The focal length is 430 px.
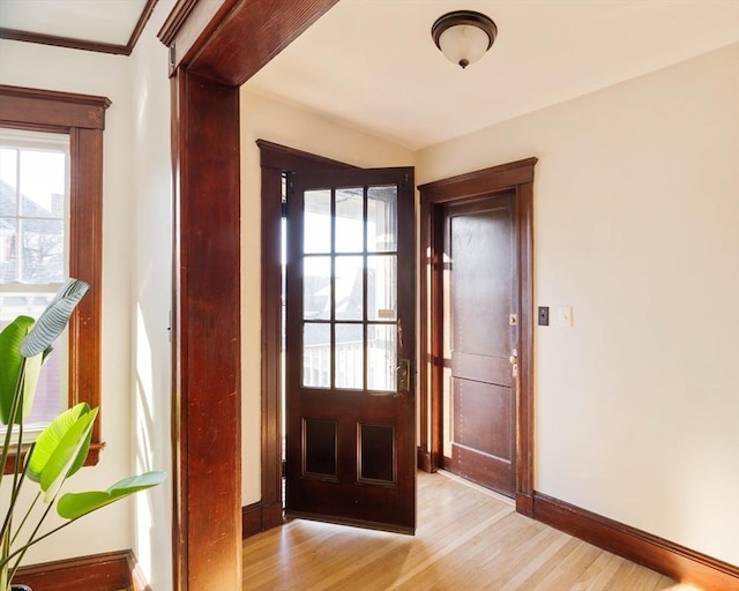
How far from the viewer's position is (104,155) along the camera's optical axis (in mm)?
2018

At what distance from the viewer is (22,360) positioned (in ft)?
3.95

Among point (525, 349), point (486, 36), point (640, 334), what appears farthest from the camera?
point (525, 349)

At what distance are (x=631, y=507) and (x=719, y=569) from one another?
406 millimetres

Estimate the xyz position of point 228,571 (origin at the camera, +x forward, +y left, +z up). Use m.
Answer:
(1.46, 0.48, -0.93)

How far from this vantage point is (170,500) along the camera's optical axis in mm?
1514

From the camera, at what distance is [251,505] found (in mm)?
2492

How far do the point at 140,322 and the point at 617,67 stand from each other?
103 inches

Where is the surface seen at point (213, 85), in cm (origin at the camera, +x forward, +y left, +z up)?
(147, 53, 71)

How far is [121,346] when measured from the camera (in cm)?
204

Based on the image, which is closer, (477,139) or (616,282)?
(616,282)

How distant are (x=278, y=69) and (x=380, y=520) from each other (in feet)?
8.42

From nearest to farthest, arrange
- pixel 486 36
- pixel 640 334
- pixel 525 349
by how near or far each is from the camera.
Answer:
pixel 486 36
pixel 640 334
pixel 525 349

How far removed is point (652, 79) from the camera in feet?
7.36

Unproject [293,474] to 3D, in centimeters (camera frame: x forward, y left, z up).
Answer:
(268, 47, -111)

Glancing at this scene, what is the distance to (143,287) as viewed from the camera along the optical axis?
1850mm

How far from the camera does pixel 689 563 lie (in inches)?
82.1

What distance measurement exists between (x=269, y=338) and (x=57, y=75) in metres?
1.61

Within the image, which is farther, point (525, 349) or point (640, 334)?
point (525, 349)

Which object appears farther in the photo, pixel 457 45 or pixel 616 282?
pixel 616 282

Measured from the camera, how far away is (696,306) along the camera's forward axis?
2.10m

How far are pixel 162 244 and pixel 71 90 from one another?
100 cm

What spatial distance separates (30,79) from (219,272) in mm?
1379
